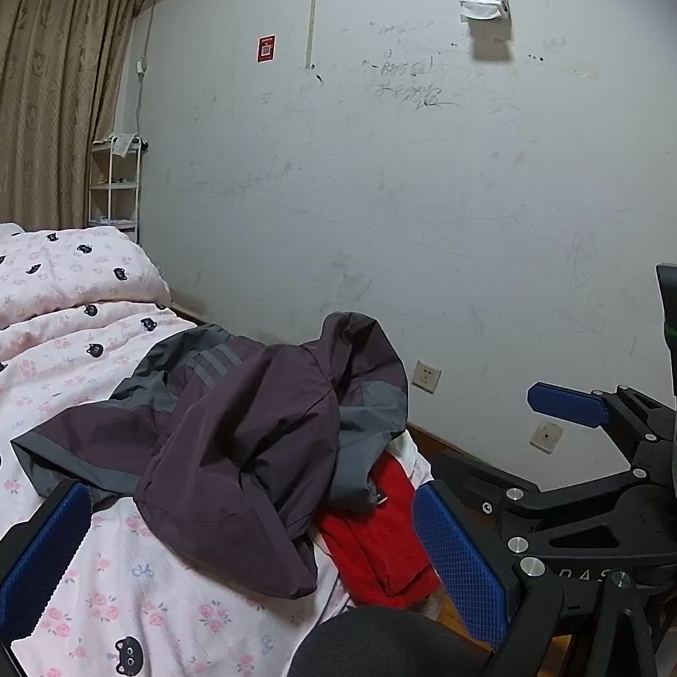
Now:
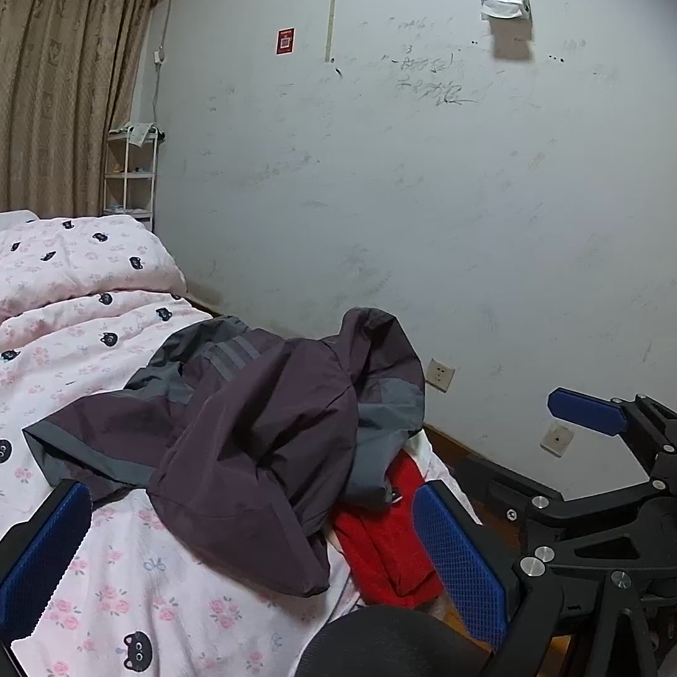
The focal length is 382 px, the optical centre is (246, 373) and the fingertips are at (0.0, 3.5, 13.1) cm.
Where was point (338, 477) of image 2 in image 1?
[321, 480]
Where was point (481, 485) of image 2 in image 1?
[456, 480]
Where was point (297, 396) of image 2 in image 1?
[278, 402]
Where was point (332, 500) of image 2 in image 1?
[316, 503]
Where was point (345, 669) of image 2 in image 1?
[335, 670]
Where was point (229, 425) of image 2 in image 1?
[211, 432]
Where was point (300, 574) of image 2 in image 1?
[286, 576]
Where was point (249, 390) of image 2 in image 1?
[231, 397]
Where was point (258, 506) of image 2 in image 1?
[241, 511]
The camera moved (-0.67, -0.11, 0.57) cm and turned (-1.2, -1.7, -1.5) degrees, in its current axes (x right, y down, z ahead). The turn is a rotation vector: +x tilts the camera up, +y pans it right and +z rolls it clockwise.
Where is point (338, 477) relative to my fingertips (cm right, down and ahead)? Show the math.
In image 1: (321, 480)
Lens distortion: small
Without the rotation = (321, 480) rotated by (1.2, 1.7, 1.5) degrees = (330, 474)
Shift in x = 330 - 338 = -8 px, too small to triangulate
Depth ≈ 31.3 cm
Right of the camera ≈ 7.8 cm
Down from the camera ≈ 8.9 cm
From the fingertips = (right, down, depth) - fingertips = (7.8, 8.9, 31.3) - (0.0, 3.5, 13.1) = (7.8, 5.4, 18.2) cm
Would closing now pinch that exact spot? no
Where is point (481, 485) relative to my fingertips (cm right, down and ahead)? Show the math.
In image 1: (456, 480)
Lens distortion: too large to triangulate
Depth ≈ 13.4 cm
Right of the camera ≈ 9.9 cm
Down from the camera ≈ 4.7 cm
From the fingertips = (right, down, depth) - fingertips = (9.9, 4.7, 13.4) - (0.0, 3.5, 13.1) = (9.9, 1.2, 0.3) cm
Would closing now pinch that exact spot? no
